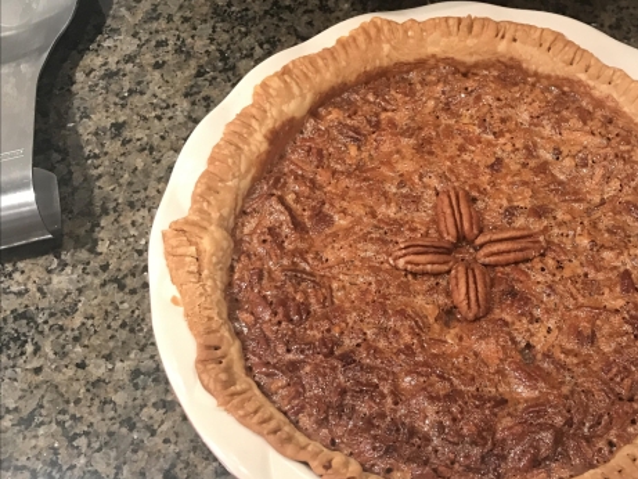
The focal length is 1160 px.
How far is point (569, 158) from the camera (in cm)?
56.6
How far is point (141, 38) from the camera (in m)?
0.65
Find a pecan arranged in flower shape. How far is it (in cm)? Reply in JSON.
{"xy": [464, 258], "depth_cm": 53.7}
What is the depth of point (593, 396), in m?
0.51
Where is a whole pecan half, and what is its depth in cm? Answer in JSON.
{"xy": [508, 247], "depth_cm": 53.5}
